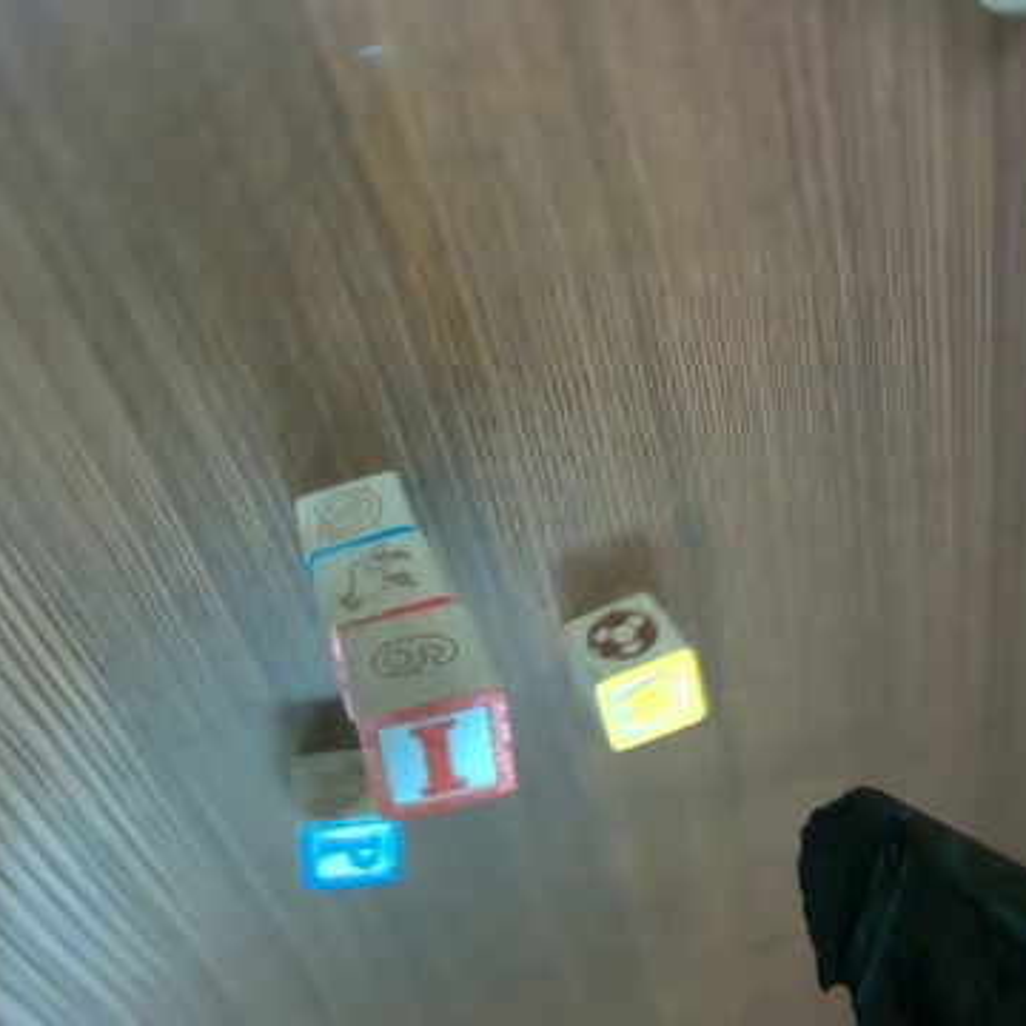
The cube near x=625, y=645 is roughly 3.0 cm across.
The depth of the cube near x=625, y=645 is 27.4 cm.
